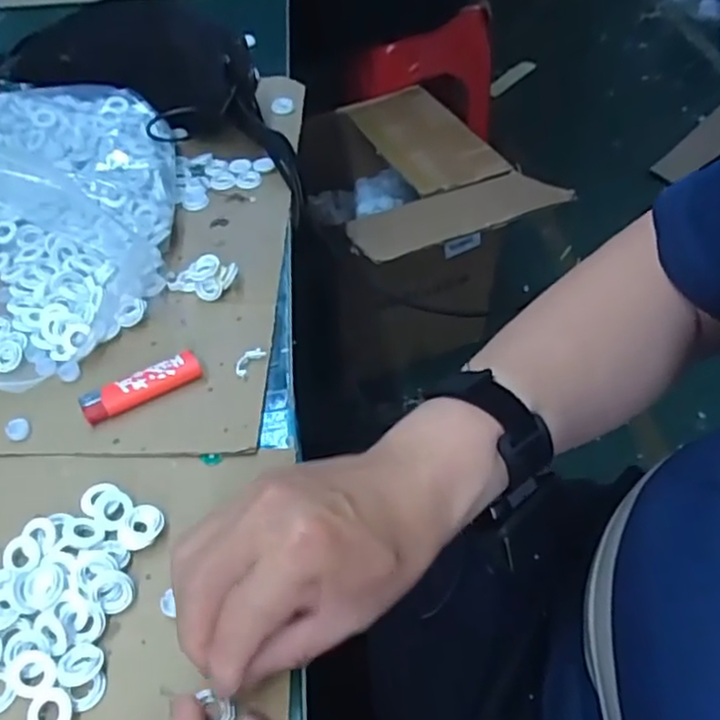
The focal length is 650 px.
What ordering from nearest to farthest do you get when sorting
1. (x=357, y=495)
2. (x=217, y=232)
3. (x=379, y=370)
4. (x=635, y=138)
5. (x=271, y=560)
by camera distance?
(x=271, y=560) → (x=357, y=495) → (x=217, y=232) → (x=379, y=370) → (x=635, y=138)

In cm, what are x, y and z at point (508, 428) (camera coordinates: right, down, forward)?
(7.5, 3.7, 34.6)

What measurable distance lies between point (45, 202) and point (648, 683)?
1.813 feet

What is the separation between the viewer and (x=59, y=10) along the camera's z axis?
93.0 centimetres

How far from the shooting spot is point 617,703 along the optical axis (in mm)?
307

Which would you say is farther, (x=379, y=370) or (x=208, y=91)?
(x=379, y=370)

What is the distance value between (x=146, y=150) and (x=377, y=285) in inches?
28.44

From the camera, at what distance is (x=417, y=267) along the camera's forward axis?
4.096ft

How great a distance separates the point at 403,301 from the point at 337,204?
0.884 ft

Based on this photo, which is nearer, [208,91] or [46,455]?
[46,455]

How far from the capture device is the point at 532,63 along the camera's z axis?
233.3cm

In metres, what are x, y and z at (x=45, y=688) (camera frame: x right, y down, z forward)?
(-0.154, 0.160, 0.292)

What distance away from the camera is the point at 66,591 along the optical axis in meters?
0.320

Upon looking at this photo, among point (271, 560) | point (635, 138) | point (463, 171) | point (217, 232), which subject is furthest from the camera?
point (635, 138)

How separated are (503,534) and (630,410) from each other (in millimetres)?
120

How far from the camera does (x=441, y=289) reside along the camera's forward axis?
50.58 inches

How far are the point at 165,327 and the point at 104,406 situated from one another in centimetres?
8.5

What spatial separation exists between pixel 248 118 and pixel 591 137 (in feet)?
5.448

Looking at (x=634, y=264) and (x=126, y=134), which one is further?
(x=126, y=134)

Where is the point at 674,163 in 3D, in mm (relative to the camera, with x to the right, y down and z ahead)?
(832, -515, 1905)

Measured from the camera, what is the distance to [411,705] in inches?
16.40

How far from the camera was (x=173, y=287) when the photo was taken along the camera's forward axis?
50.0cm

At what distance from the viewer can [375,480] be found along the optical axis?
0.305 meters
